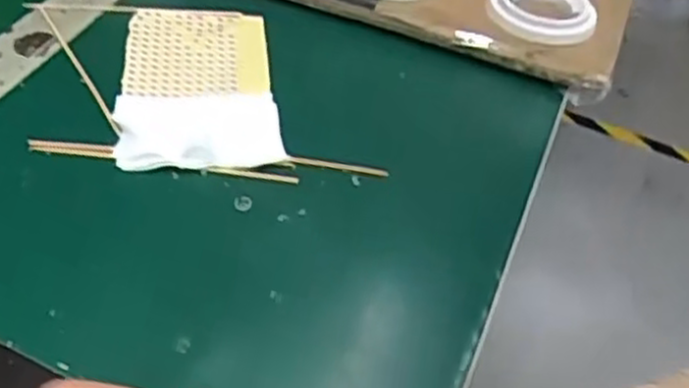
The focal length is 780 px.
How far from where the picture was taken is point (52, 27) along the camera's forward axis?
50.2cm

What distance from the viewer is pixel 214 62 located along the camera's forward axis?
503 millimetres

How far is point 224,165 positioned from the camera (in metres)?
0.425

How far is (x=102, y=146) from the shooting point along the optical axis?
0.425 meters

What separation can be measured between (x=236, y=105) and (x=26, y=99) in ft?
0.415

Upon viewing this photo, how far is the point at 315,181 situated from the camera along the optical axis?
0.434 m

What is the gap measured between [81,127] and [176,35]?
0.110 m

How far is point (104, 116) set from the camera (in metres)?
0.440

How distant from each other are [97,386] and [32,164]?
0.235 metres

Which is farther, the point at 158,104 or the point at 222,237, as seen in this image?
the point at 158,104

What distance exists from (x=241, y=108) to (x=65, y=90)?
4.41 inches

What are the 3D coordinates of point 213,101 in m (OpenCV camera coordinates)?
(-0.077, -0.054, 0.454)

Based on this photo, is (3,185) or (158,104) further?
(158,104)

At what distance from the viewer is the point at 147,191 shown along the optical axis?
1.347ft

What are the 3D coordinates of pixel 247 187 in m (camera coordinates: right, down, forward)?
(-0.053, -0.004, 0.421)

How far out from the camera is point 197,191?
16.44 inches

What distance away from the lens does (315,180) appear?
43.5 centimetres

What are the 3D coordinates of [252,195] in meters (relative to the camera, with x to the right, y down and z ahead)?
(-0.050, 0.001, 0.418)

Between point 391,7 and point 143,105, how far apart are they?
0.199m

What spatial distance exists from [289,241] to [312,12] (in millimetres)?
218
